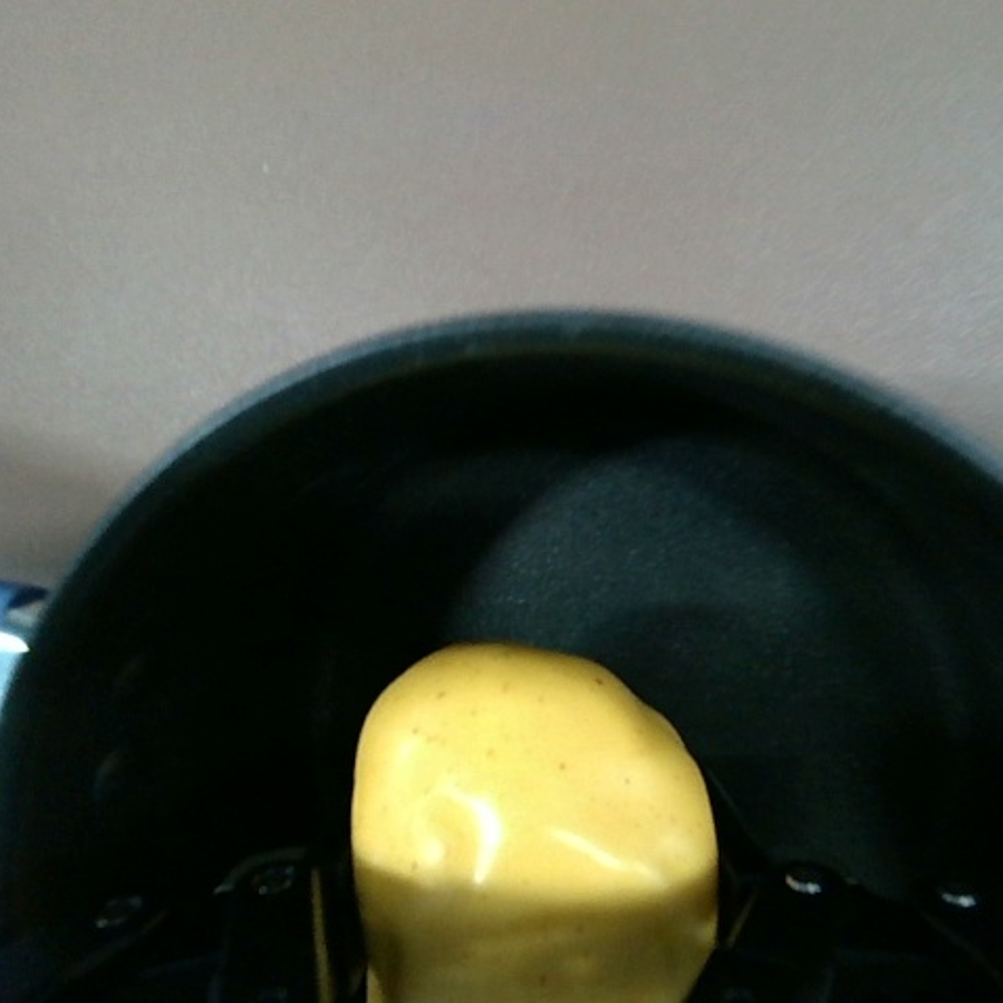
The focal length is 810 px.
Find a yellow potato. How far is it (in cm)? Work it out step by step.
Location: (535, 826)
Opposite edges: (352, 823), (713, 823)
Apparent size = 713 - 352 = 361 px
Actual size ≈ 5.3 cm
Depth = focal length · actual size / apparent size = 810 · 5.3 / 361 = 11.9 cm
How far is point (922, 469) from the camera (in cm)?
9.5
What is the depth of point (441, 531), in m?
0.18
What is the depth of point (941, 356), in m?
0.17
